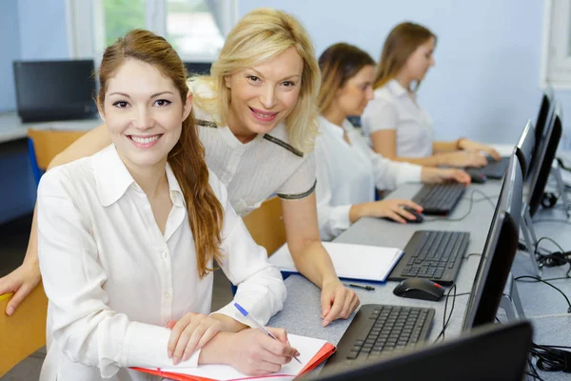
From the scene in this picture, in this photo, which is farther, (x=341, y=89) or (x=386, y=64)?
(x=386, y=64)

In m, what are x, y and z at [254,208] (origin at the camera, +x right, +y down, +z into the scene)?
(-0.09, 0.05, 1.80)

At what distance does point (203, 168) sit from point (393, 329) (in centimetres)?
51

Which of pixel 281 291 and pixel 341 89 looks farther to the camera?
pixel 341 89

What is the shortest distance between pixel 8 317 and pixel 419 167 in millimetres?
1958

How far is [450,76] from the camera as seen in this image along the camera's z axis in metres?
4.08

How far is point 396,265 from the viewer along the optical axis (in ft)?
5.30

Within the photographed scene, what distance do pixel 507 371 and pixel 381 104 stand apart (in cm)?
258

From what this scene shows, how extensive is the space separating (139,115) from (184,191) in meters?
0.21

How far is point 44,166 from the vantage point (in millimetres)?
3127

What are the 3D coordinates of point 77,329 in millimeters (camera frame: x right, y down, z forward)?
(-338, 225, 1053)

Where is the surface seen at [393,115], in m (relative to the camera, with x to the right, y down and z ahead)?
(0.51, -0.35, 3.05)

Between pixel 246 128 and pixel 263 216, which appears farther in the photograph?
pixel 263 216

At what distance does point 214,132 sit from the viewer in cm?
160

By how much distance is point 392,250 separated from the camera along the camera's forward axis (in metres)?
1.71

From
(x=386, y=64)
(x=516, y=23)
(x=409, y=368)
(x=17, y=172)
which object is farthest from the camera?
(x=17, y=172)

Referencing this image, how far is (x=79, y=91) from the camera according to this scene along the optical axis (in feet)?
14.2

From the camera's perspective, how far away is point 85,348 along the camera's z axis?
106 cm

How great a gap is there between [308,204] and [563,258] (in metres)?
0.71

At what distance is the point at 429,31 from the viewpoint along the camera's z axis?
10.6ft

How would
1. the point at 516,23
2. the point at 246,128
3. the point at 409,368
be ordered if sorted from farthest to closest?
1. the point at 516,23
2. the point at 246,128
3. the point at 409,368

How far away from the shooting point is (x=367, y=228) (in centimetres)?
201

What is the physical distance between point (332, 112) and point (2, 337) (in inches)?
65.7
